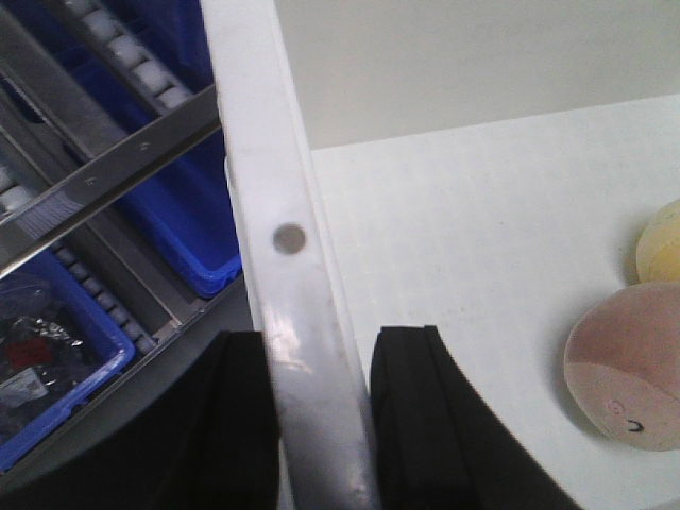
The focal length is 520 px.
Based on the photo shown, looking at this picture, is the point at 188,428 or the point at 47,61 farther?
the point at 47,61

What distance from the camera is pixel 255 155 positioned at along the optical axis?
9.9 cm

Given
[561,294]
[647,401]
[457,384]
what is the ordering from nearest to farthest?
1. [457,384]
2. [647,401]
3. [561,294]

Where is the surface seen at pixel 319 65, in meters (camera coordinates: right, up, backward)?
(-0.004, 0.083, -0.263)

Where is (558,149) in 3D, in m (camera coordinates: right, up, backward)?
(0.161, 0.058, -0.370)

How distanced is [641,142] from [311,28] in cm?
27.3

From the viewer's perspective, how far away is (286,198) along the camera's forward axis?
97 millimetres

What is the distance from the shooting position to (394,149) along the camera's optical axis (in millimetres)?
354

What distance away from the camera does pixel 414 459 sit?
0.238 ft

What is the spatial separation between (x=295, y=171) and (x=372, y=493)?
5.7cm

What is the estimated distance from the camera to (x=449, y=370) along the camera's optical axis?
0.092m

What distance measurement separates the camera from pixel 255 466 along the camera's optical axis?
3.00 inches

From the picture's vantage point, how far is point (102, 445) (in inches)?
2.85

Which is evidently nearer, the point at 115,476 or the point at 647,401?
the point at 115,476

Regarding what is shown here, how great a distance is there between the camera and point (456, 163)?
356mm

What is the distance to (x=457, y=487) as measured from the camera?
0.222ft

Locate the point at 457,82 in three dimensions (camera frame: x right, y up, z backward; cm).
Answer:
(7.7, 9.0, -31.4)

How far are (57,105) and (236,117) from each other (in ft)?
1.336

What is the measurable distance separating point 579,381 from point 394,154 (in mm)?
173

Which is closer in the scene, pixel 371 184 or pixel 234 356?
pixel 234 356

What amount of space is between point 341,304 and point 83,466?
4.6 cm

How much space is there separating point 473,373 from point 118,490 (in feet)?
0.900

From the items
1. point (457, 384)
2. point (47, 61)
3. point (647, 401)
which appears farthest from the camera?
point (47, 61)
